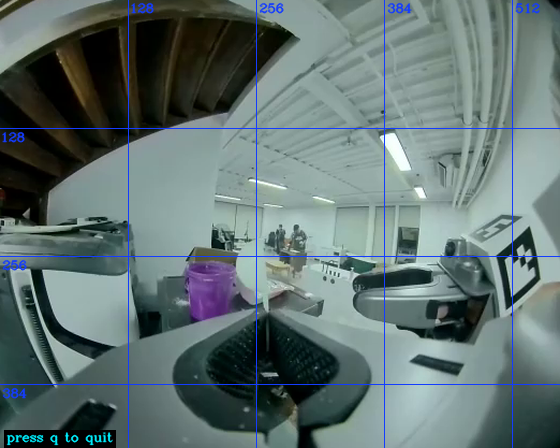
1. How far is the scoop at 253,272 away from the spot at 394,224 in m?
6.17 metres.
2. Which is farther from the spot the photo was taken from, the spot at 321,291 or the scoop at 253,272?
The spot at 321,291.
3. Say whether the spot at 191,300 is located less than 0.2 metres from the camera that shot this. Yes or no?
No.
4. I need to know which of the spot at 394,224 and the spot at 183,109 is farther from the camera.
The spot at 394,224.
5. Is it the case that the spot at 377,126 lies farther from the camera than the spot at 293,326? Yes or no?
Yes.
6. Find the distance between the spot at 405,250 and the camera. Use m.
4.62 metres.
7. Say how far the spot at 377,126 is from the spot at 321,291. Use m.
3.02 metres.
